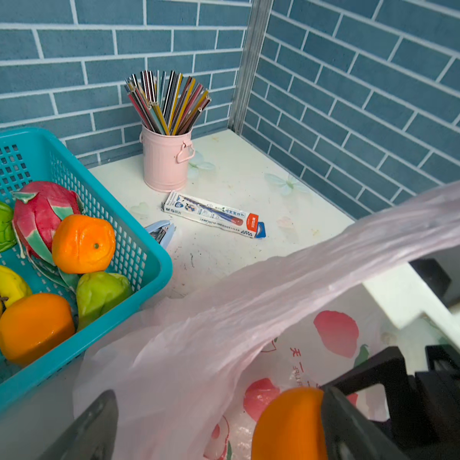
If a horizontal line swept up the image from its bottom edge, which would it touch first, the dragon fruit at (46, 203) or the orange at (36, 321)?
Options: the orange | the dragon fruit
the orange
Discarding the one that sits higher in the picture, which of the orange at (36, 321) or the dragon fruit at (46, 203) is kept?
Options: the orange | the dragon fruit
the orange
Would a rule saying the gripper must be to the right of the dragon fruit at (46, 203), in the camera's view, be satisfied?
Options: no | yes
yes
